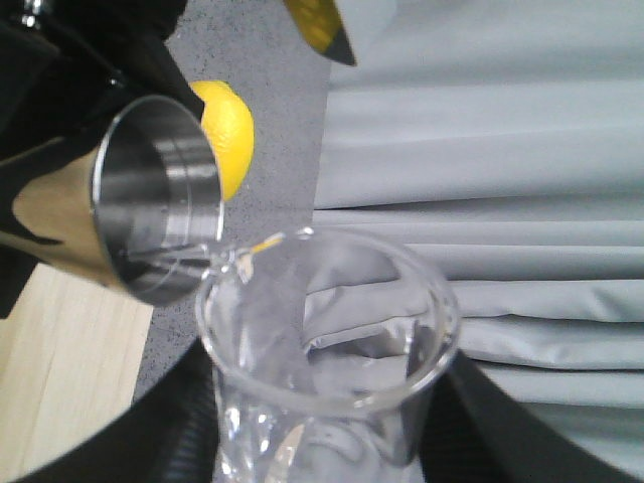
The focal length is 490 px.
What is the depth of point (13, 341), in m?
0.231
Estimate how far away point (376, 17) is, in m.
0.139
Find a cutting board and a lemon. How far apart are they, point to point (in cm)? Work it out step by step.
Cutting board: at (72, 334), depth ≈ 26.4 cm
Lemon: at (226, 120), depth ≈ 29.9 cm
Offset across the image ≈ 14.3 cm
Depth offset = 29.9 − 26.4 = 3.5 cm
Distance = √(offset across the image² + depth offset²) = √(14.3² + 3.5²) = 14.7 cm
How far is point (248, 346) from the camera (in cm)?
11.1
